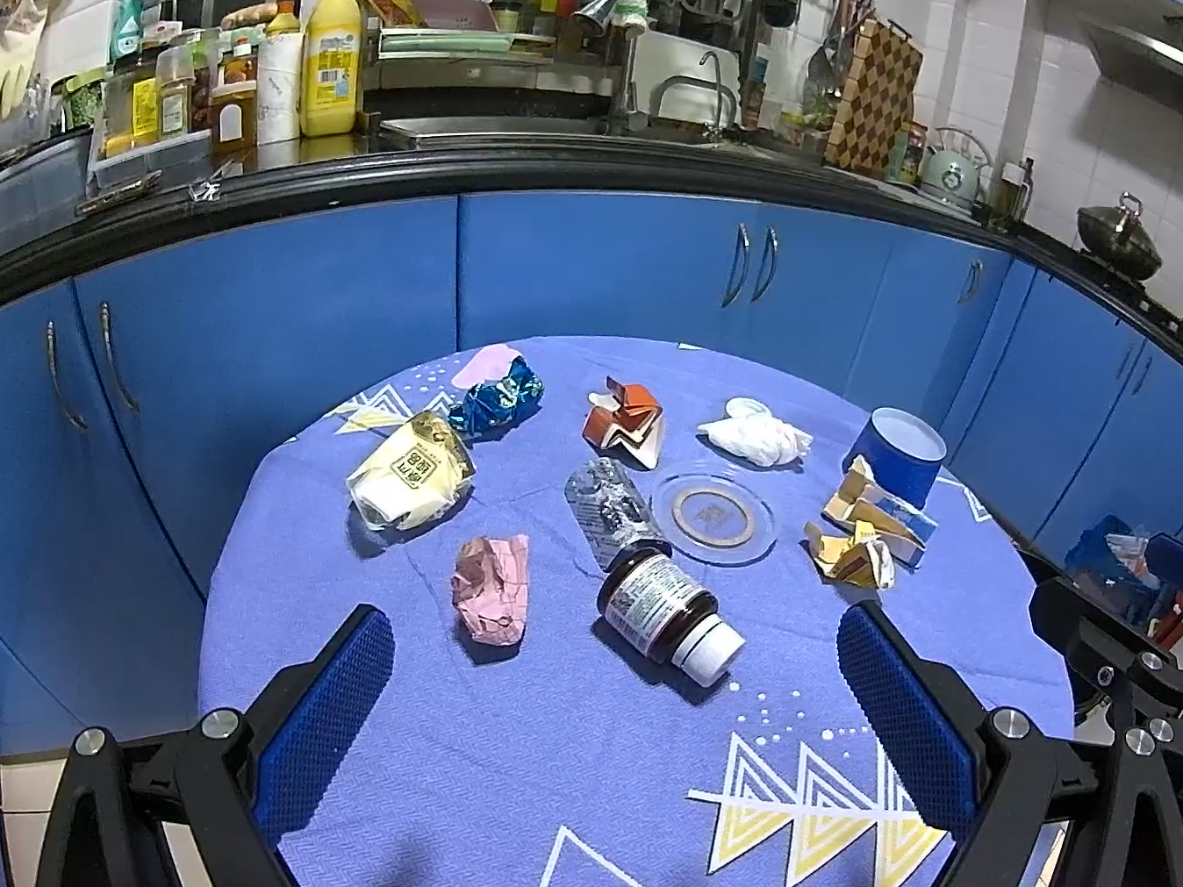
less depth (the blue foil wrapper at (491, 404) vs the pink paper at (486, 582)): pink paper
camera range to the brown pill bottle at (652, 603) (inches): 9.4
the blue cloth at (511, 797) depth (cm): 19.3
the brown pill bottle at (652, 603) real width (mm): 42
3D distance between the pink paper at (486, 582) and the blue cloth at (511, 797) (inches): 4.0
